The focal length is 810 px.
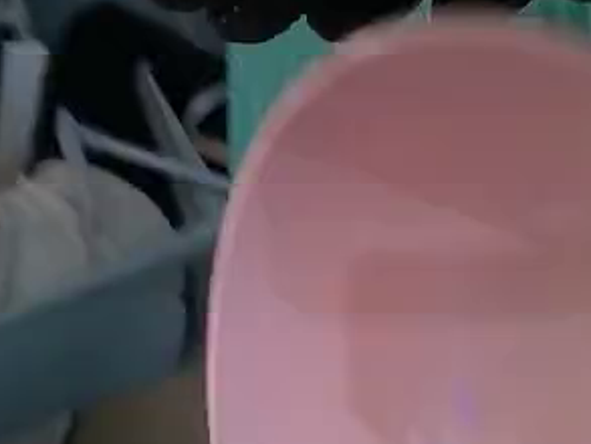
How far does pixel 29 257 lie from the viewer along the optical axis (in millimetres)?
1095

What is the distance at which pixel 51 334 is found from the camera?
1.033 m

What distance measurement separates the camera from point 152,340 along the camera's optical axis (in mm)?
1205

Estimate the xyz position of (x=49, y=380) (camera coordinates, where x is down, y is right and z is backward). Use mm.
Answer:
(205, -323, -1082)

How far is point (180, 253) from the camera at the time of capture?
1.172m

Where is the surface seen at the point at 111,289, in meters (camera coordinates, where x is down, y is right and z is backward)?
(0.089, -0.245, -1.091)

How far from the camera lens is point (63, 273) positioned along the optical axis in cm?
110.6

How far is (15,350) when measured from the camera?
994 mm

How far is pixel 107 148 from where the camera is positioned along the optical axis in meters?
1.189

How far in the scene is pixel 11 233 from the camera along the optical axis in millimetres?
1102

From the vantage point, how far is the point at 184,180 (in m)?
1.243
